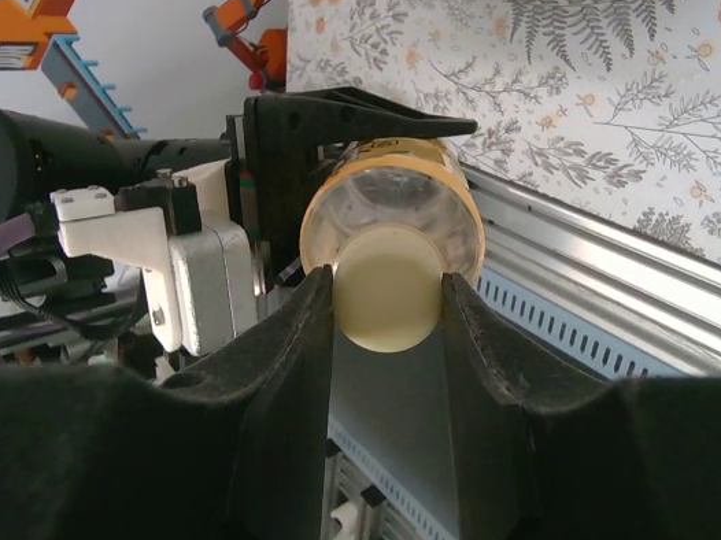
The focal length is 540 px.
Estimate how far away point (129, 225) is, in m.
0.165
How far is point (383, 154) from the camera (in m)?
0.187
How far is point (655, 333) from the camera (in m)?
0.423
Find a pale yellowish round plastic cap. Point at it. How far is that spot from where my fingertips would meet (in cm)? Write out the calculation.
Where the fingertips would meet: pixel (389, 281), depth ≈ 14.9 cm
Pale yellowish round plastic cap: pixel (388, 267), depth ≈ 14.4 cm
Ahead = object depth − fingertip depth = 14.4 − 14.9 = -0.5 cm
Right of the fingertips ≈ 0.0 cm
Down from the fingertips ≈ -0.4 cm
Total distance = √(ahead² + right² + down²) = √((-0.5)² + 0.0² + (-0.4)²) = 0.6 cm
